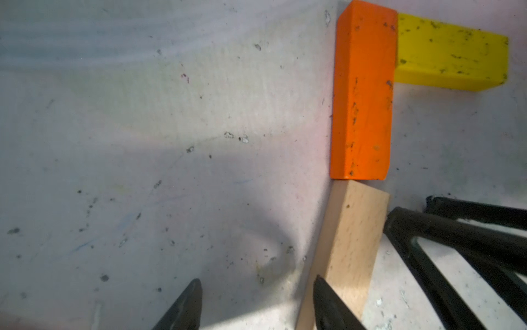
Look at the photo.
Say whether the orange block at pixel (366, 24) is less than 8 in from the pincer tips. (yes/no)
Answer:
yes
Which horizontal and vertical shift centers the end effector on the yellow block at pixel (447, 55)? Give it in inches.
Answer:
right: 4.3 in, then up: 3.9 in
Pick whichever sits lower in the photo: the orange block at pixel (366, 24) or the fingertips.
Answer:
the fingertips
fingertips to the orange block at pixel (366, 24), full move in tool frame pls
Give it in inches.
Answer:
right: 2.2 in, then up: 4.3 in, then forward: 2.2 in
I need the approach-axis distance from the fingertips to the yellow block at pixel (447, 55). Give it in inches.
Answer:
2.5 in
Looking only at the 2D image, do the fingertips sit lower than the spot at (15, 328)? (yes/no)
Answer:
no
